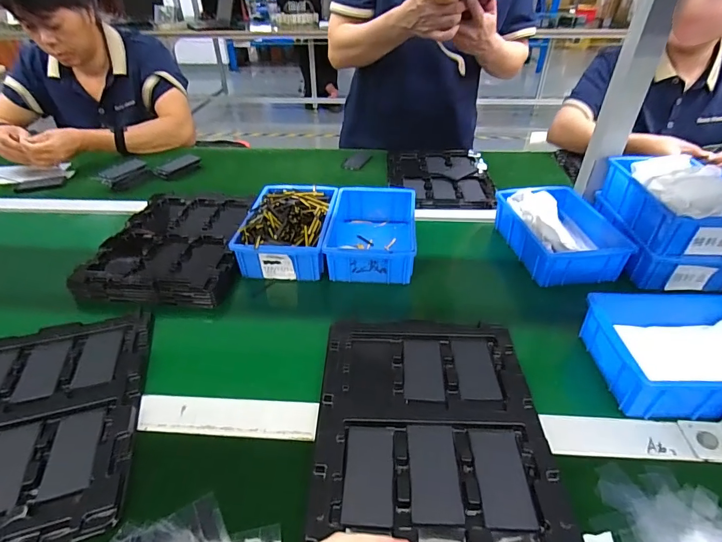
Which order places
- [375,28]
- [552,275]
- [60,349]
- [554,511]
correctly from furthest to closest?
[375,28], [552,275], [60,349], [554,511]

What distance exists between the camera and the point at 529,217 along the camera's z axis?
0.627 meters

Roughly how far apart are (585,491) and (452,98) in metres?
0.805

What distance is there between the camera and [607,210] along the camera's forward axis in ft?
2.207

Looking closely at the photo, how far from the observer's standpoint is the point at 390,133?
1.058 meters

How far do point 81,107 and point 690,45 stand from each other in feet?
5.066

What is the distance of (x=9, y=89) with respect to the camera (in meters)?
1.099

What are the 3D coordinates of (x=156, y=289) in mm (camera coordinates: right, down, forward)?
(-284, 26, 563)

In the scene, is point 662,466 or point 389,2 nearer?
point 662,466

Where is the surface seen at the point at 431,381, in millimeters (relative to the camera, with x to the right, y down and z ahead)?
(78, 121, 446)

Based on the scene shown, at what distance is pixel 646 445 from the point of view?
15.80 inches

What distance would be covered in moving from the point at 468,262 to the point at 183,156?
0.771 meters

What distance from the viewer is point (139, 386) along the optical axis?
454 mm

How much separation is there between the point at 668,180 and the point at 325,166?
2.141ft

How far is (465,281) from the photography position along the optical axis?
1.105 meters

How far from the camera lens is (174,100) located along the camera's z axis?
1055 mm

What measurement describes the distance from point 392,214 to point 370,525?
0.518 metres

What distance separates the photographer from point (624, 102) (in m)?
0.628

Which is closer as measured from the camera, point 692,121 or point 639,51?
point 639,51

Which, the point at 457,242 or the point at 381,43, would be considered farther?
the point at 457,242

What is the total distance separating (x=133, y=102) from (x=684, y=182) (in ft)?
4.133

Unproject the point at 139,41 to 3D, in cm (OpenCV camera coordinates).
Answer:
(-61.1, -63.2, 111.5)

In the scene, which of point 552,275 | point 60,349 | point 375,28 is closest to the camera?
point 60,349
